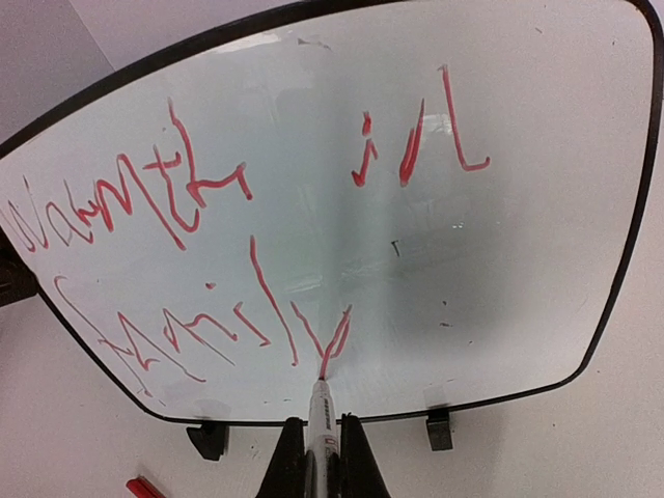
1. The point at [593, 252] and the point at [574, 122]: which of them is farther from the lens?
The point at [593, 252].
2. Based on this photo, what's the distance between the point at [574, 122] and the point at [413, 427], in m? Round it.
0.20 m.
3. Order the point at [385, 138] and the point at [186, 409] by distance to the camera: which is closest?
The point at [385, 138].
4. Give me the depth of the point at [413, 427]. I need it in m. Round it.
0.21 m.
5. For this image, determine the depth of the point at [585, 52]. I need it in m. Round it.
0.08 m.
